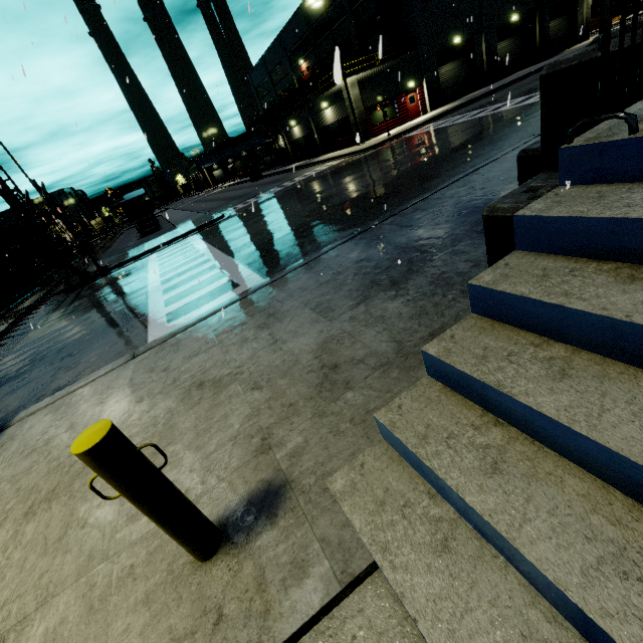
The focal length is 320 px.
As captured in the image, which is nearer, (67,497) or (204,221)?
(67,497)

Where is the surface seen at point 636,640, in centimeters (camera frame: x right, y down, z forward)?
(102, 103, 104)

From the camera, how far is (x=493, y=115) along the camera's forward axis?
16312 millimetres

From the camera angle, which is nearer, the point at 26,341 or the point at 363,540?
the point at 363,540

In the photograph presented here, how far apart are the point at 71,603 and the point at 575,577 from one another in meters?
3.07

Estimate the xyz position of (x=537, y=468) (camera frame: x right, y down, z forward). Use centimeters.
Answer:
(105, 71, 156)

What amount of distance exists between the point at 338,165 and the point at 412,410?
24.0m

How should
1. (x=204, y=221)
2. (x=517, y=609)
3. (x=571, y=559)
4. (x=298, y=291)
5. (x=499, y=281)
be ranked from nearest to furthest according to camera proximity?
(x=571, y=559) → (x=517, y=609) → (x=499, y=281) → (x=298, y=291) → (x=204, y=221)

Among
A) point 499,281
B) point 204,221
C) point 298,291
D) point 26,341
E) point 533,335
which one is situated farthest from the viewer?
point 204,221

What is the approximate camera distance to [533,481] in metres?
1.52

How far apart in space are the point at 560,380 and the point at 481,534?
87 centimetres

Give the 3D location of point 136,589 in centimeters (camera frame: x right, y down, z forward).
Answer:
(-125, 181, 217)

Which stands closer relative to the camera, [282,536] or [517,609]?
[517,609]

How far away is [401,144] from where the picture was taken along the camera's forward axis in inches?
789

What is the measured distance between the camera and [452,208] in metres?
6.18

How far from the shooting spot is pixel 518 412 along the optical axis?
1.67 metres

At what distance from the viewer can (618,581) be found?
1161mm

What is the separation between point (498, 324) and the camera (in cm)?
214

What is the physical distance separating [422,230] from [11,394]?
9.42 metres

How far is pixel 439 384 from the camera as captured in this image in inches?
87.0

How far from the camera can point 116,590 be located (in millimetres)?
2215

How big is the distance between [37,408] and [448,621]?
6.45 meters

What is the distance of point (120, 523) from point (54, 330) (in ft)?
37.3
